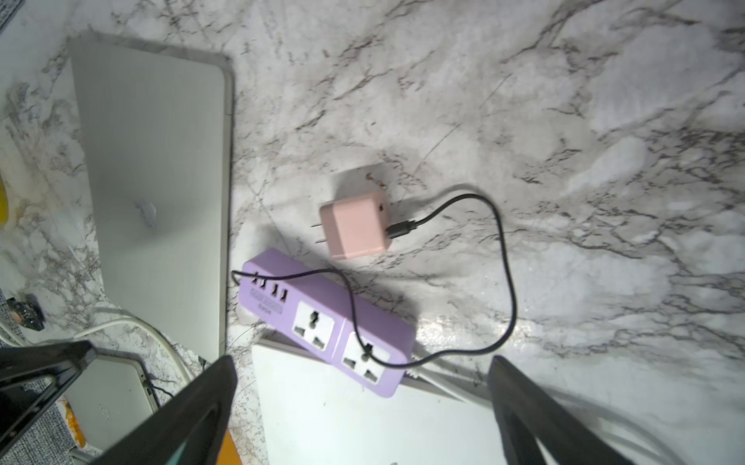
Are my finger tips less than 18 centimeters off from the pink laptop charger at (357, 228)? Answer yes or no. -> Yes
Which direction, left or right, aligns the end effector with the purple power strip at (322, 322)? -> Left
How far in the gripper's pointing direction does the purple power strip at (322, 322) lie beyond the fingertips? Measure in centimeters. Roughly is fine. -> Approximately 10 centimeters
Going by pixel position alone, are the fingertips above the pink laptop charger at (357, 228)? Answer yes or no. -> No
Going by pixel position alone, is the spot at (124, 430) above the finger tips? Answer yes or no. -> No
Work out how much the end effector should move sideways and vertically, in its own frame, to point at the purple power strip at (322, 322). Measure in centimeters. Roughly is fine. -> Left by 3 centimeters / down by 7 centimeters
